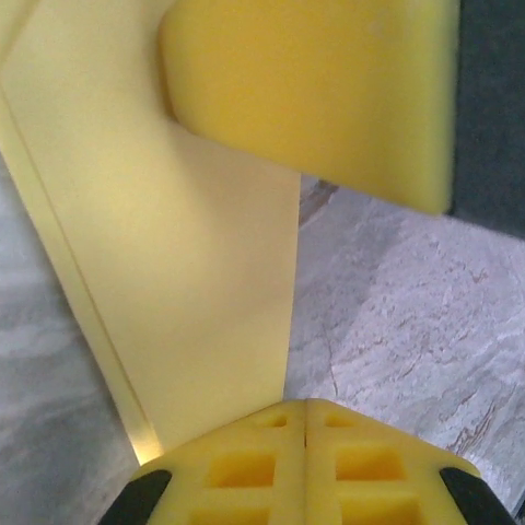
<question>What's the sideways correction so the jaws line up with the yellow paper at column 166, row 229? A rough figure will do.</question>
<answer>I'd say 2 centimeters to the left.</answer>
